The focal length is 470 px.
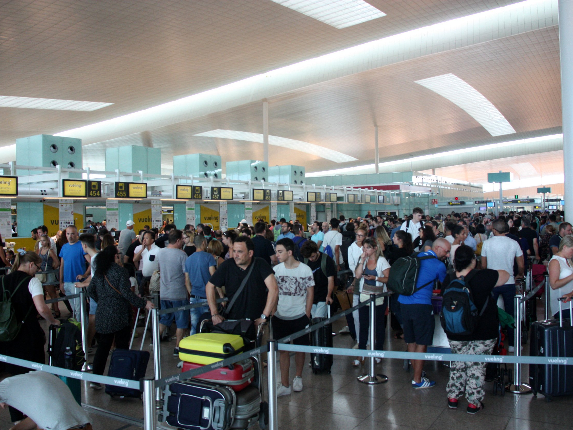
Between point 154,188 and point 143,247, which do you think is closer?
point 143,247

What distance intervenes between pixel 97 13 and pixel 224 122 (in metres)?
16.1

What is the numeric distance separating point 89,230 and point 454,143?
37639mm

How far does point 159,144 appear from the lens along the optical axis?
35.7m

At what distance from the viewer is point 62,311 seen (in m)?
9.99

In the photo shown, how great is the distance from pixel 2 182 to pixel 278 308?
716 cm

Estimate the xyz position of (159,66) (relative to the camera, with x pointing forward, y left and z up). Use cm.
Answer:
(1884, 510, 595)

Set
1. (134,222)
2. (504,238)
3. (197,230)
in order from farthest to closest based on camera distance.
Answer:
(134,222), (197,230), (504,238)

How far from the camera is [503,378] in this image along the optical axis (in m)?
4.79

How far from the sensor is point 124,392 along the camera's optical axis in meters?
4.79

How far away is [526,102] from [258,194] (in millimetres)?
21657

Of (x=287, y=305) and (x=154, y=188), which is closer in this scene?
(x=287, y=305)

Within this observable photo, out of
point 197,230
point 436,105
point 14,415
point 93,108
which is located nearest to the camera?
point 14,415

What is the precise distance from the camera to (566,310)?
19.6 ft

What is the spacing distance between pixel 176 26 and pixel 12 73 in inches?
283

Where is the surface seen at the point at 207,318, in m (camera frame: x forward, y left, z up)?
(5.24, 0.88, -1.15)

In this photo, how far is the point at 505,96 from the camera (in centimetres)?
2800

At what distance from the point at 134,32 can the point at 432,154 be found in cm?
4181

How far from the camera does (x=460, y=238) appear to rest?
748cm

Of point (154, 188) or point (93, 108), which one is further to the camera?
point (93, 108)

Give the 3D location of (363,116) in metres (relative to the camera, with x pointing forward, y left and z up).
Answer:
(31.09, -5.07, 6.50)

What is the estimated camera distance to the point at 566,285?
5499 mm

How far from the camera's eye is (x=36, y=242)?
9.84 m
